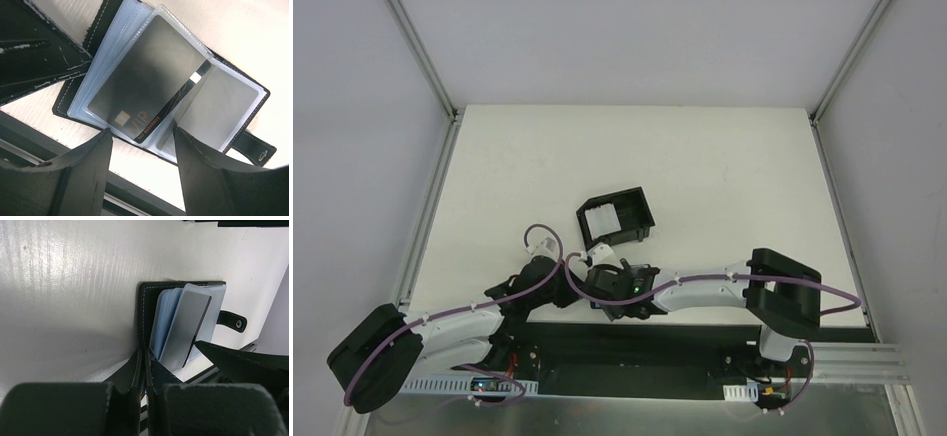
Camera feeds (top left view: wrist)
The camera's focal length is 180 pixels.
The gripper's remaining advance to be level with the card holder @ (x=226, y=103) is 0.9 in.
